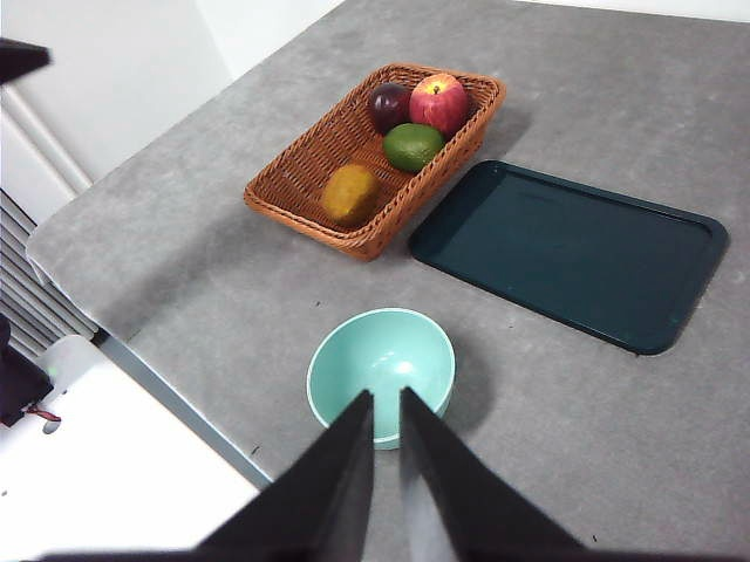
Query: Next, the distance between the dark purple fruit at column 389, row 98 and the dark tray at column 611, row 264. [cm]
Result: Around 32.3 cm, point to point.
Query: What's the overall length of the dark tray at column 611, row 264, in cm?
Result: 26.7 cm or so.
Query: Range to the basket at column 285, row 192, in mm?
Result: It's roughly 631 mm from the lens.
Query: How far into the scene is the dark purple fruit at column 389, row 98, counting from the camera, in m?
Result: About 0.636 m from the camera.
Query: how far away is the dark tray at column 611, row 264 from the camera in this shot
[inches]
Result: Somewhere near 19.2 in.
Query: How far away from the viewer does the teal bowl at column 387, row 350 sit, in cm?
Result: 45.9 cm.
